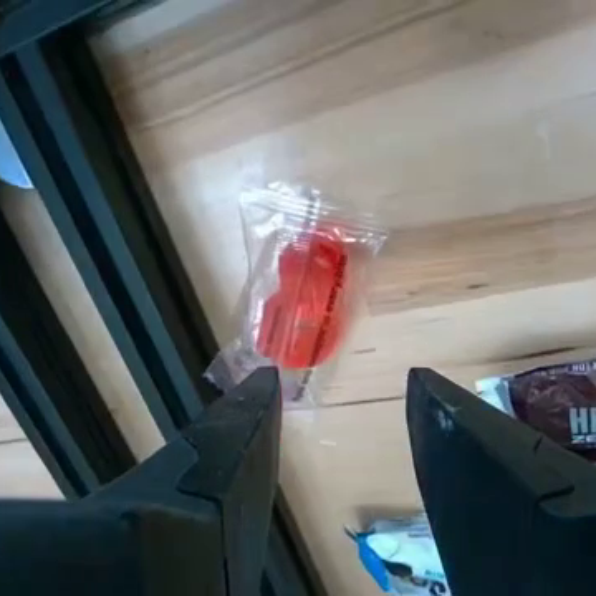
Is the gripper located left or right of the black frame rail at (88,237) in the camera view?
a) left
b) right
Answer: b
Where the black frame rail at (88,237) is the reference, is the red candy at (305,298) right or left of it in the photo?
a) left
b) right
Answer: b
